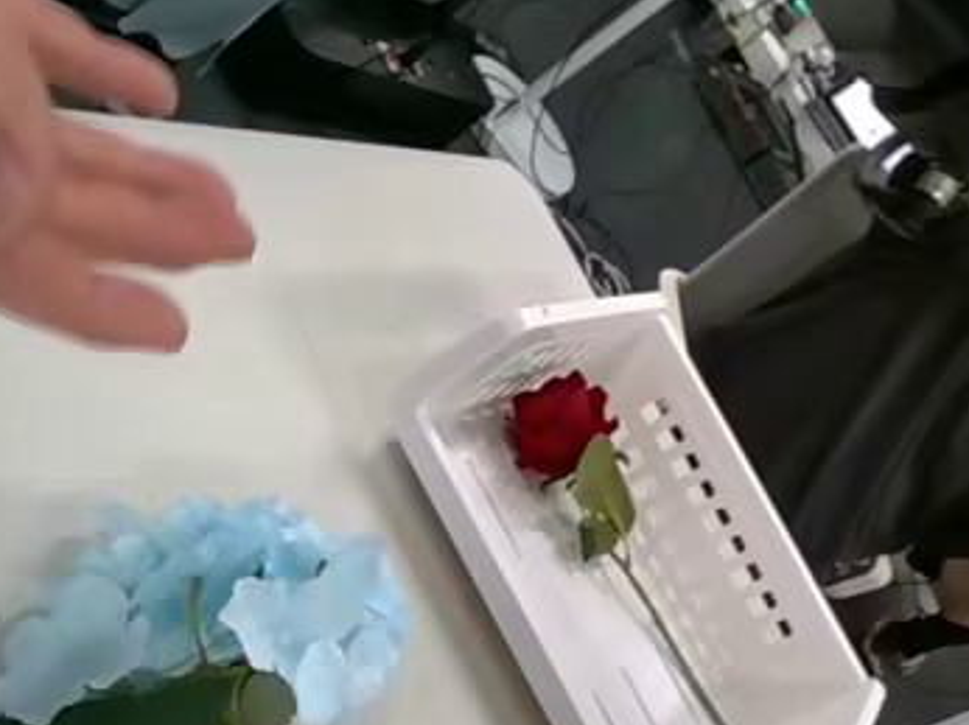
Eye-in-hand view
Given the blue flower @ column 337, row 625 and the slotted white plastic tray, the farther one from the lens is the slotted white plastic tray.
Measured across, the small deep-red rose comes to 3 in.
